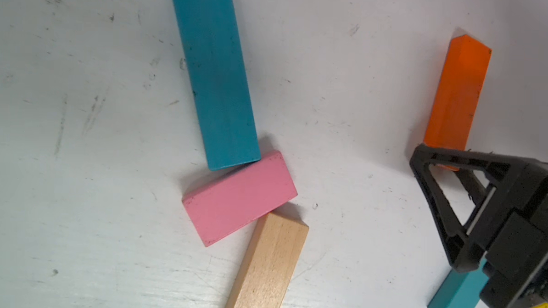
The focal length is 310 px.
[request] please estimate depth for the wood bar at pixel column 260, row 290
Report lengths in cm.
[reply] 18.5cm
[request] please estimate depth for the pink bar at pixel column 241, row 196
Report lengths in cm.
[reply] 17.3cm
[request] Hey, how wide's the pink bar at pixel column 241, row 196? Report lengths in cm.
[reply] 2.8cm
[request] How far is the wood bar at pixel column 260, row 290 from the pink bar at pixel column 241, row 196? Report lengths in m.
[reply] 0.056m
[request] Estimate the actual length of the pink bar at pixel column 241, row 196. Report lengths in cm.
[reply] 5.8cm
